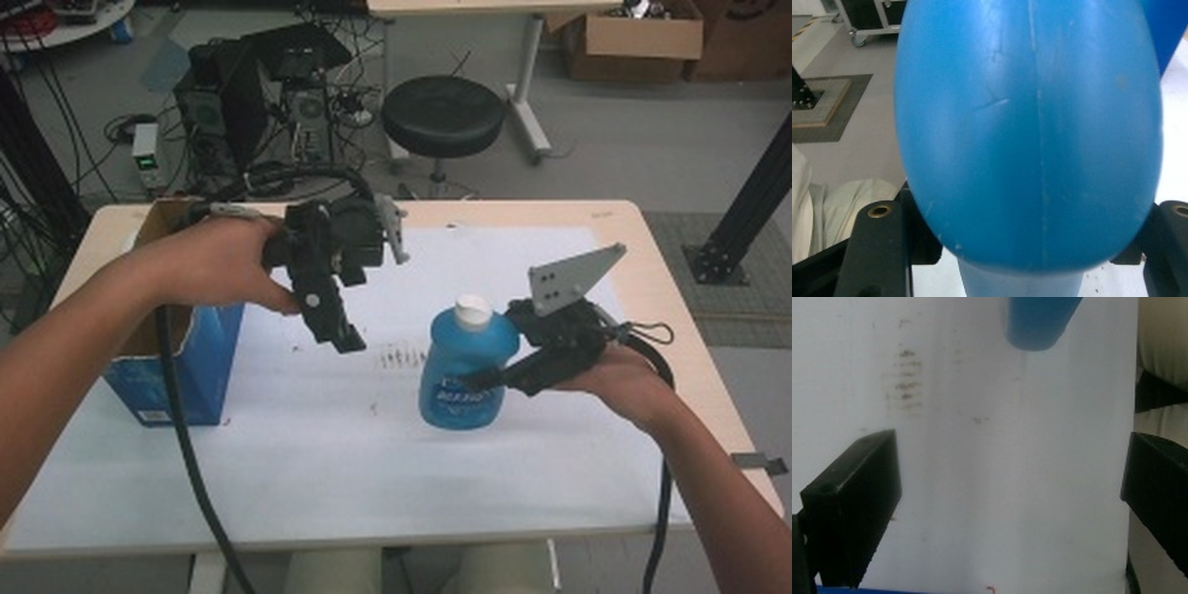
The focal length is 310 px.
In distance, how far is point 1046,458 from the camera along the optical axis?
0.333m

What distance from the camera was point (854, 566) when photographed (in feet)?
0.244

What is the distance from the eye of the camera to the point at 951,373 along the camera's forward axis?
1.074 ft

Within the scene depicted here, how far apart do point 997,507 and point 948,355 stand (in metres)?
0.171

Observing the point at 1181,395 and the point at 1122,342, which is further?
the point at 1181,395

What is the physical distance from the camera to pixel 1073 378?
0.325m

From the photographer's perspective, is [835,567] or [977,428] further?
[977,428]

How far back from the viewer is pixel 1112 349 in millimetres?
321

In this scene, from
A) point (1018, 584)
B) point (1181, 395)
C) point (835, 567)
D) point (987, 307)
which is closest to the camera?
point (835, 567)

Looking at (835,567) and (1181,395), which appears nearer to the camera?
(835,567)

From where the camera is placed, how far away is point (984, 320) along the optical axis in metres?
0.321

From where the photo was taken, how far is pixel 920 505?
341 millimetres

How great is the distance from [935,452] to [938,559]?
0.389 feet

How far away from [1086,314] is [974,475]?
0.203m

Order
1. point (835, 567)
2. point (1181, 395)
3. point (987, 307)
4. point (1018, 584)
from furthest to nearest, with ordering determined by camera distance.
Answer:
point (1181, 395) > point (1018, 584) > point (987, 307) > point (835, 567)

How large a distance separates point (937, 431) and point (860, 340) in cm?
12.8

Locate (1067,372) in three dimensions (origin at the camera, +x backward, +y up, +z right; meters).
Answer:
(-0.324, 0.076, 0.081)

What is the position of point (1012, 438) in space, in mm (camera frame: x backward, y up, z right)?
(-332, 8, 23)

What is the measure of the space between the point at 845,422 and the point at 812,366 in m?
0.071

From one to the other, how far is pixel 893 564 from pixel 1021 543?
14.5cm

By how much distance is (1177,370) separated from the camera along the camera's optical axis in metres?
0.471

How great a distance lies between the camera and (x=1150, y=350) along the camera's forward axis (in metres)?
0.467

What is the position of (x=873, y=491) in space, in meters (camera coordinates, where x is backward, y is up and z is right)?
(-0.083, -0.012, -0.031)
